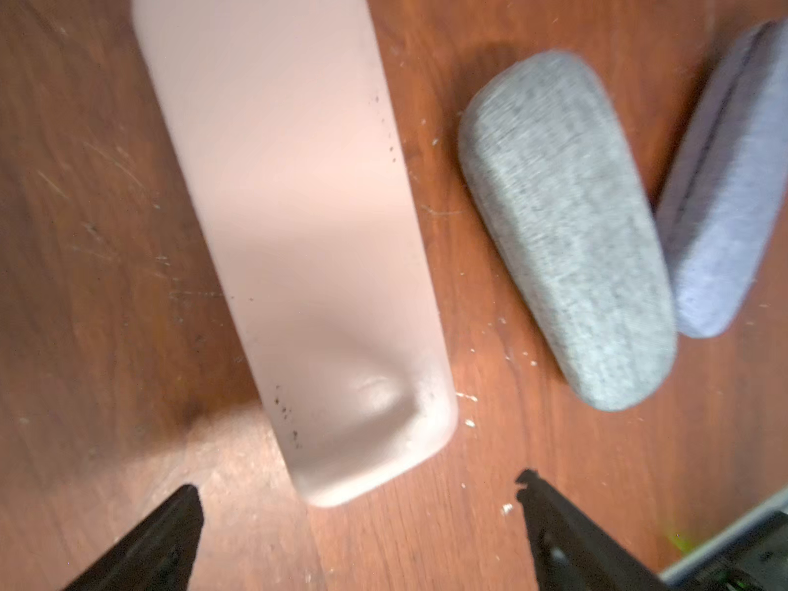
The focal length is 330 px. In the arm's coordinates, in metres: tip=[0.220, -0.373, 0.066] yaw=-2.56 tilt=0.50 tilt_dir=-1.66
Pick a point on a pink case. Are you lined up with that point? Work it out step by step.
Pink case: at (309, 230)
Spot straight below the gripper: (358, 469)
Error right in the image ~ -0.014 m
Error up in the image ~ 0.070 m
Image right, in the arm's axes = (cos(yaw), sin(yaw)) = (cos(-2.56), sin(-2.56)) = (-0.836, -0.549)
Image up, in the arm's axes = (-sin(yaw), cos(yaw)) = (0.549, -0.836)
Move = error right * image right + error up * image up = -0.014 * (-0.836, -0.549) + 0.070 * (0.549, -0.836) = (0.050, -0.051) m
Goal = tip + move = (0.220, -0.373) + (0.050, -0.051) = (0.270, -0.424) m
Distance to move = sqrt(0.050**2 + (-0.051)**2) = 0.071 m
Lined up (within 0.02 m)? 0.071 >= 0.02, so no
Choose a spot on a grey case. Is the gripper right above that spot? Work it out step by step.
Grey case: at (564, 230)
Spot straight below the gripper: (358, 469)
Error right in the image ~ 0.092 m
Error up in the image ~ 0.073 m
Image right, in the arm's axes = (cos(yaw), sin(yaw)) = (cos(-2.56), sin(-2.56)) = (-0.836, -0.549)
Image up, in the arm's axes = (-sin(yaw), cos(yaw)) = (0.549, -0.836)
Move = error right * image right + error up * image up = 0.092 * (-0.836, -0.549) + 0.073 * (0.549, -0.836) = (-0.037, -0.112) m
Goal = tip + move = (0.220, -0.373) + (-0.037, -0.112) = (0.183, -0.485) m
Distance to move = sqrt((-0.037)**2 + (-0.112)**2) = 0.118 m
Lined up (within 0.02 m)? 0.118 >= 0.02, so no
